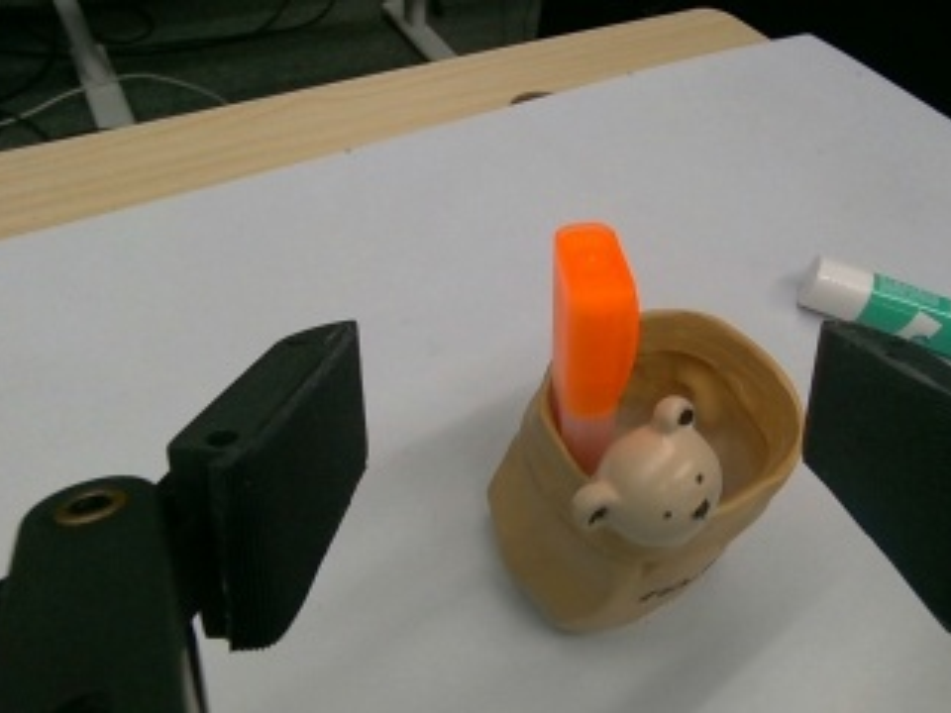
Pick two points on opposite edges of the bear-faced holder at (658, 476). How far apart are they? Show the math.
Actual size ~ 10.2 cm
Edges: (517, 580), (752, 345)
Size in the image = sqrt((752 - 517)**2 + (580 - 345)**2) = 332 px
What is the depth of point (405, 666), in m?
0.198
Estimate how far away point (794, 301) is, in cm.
32.1
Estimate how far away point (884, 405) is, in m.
0.090
